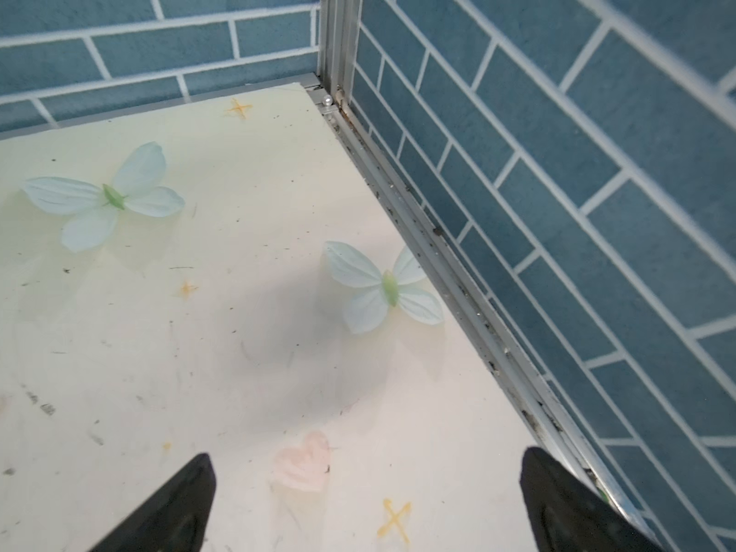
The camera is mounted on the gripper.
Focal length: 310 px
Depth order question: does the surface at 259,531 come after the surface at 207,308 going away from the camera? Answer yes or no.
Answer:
No.
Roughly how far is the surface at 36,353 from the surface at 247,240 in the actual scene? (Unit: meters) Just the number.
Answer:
0.154
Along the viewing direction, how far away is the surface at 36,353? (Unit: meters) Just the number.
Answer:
0.200
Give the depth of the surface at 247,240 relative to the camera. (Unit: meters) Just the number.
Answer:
0.268
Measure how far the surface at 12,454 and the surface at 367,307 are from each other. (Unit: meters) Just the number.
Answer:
0.236
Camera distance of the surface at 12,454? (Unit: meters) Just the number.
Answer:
0.175
